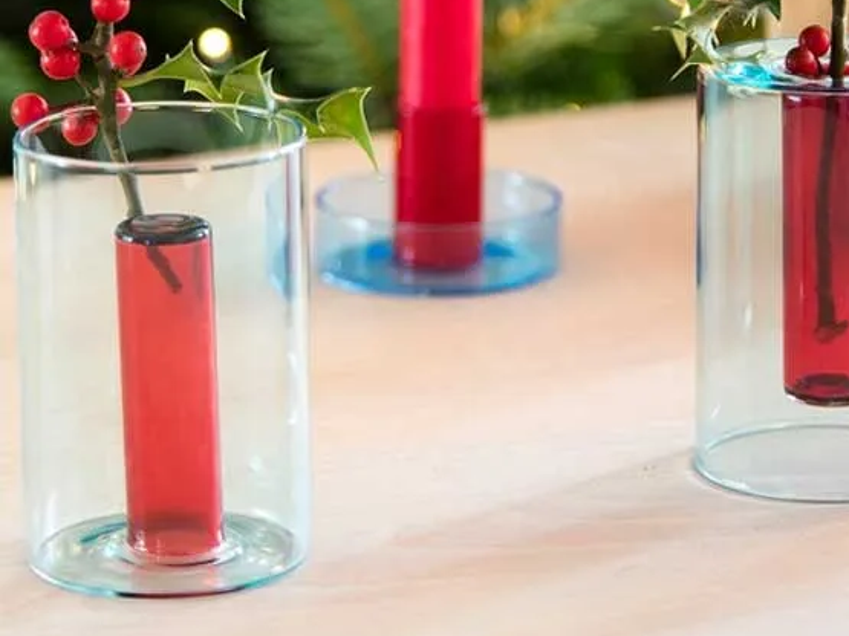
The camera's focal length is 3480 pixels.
The image puts the glass vase with holly at (787,106) at a depth of 1049 millimetres.
Of pixel (442,338) and pixel (167,184), the shallower in depth is pixel (167,184).
The clear glass cylinder vase at (162,350) appears at a camera distance of 978 millimetres.
Of pixel (201,291) and pixel (435,115), the one in front from the camera's view is pixel (201,291).
Between the glass vase with holly at (787,106) and the clear glass cylinder vase at (162,350), the distance is 202 millimetres.
